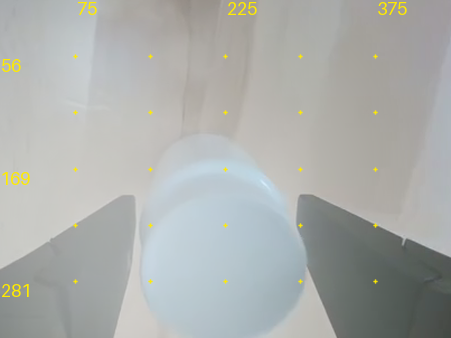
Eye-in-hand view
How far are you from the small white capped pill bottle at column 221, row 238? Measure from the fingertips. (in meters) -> About 0.033 m.
